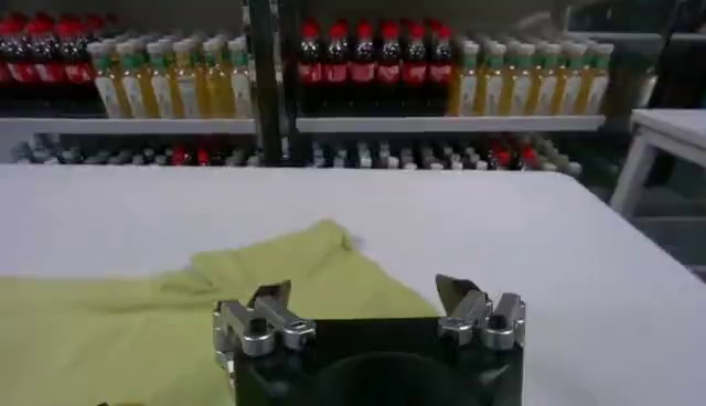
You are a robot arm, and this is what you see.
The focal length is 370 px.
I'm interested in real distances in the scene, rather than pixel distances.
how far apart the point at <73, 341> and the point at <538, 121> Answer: Around 110 cm, point to point.
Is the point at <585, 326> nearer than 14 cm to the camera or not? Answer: No.
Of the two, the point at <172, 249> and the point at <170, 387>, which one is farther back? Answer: Looks like the point at <172, 249>.
